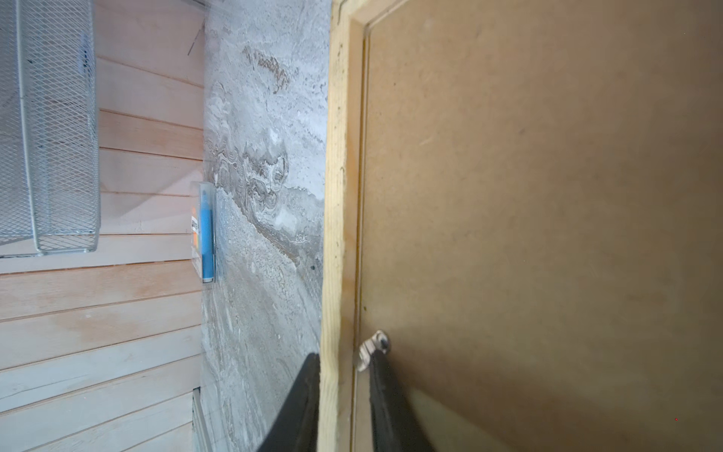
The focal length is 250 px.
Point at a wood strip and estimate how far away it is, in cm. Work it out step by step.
Location: (154, 385)
Edges: (96, 385), (107, 421)
Span in pixels = √((107 − 96)² + (421 − 385)²) = 38 px
Actual span ≈ 7.1 cm
Depth = focal length × actual span / span in pixels = 250 × 7.1 / 38 = 46.7 cm
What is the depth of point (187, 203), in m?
0.486
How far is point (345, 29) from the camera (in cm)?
9.6
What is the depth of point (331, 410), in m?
0.106
